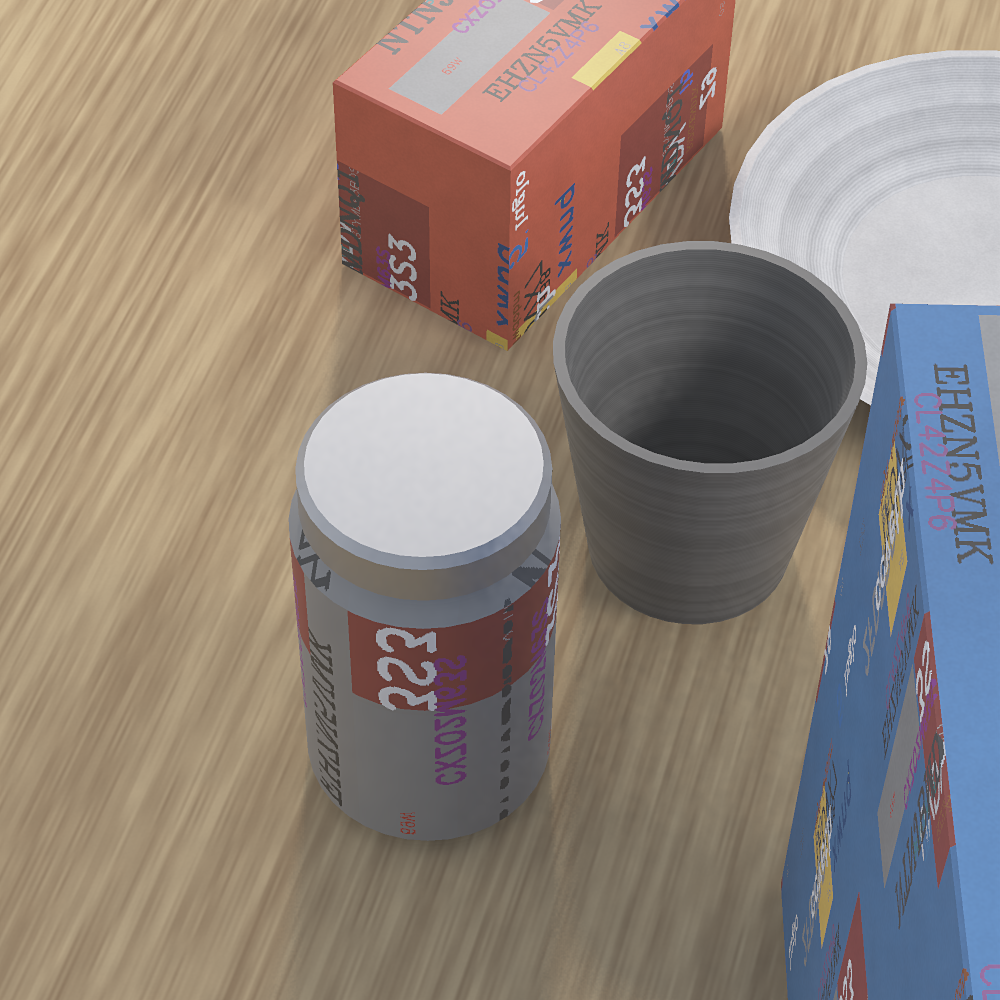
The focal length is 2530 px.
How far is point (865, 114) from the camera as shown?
780 mm

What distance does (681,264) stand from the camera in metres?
0.661

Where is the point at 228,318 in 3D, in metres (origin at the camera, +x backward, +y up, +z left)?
(-0.747, 0.054, 0.080)

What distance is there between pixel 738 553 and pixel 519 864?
97mm

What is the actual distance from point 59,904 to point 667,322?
0.218 m

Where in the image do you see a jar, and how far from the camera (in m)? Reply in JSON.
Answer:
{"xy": [426, 603], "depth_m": 0.558}

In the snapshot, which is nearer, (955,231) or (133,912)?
(133,912)

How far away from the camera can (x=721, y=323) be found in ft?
2.210

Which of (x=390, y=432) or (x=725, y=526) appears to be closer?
(x=390, y=432)

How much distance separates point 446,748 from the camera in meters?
0.596

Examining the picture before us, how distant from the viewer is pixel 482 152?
27.02 inches

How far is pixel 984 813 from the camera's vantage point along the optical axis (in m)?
0.396

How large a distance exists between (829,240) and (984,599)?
35.2 cm

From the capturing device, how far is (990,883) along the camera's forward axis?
388 mm

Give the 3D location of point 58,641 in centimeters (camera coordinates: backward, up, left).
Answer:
(-67.2, -3.8, 11.7)

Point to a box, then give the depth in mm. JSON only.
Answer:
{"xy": [518, 144], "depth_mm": 688}

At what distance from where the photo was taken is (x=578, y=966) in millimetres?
613

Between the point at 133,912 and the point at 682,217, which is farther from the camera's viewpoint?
the point at 682,217

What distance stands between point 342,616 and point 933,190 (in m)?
0.298
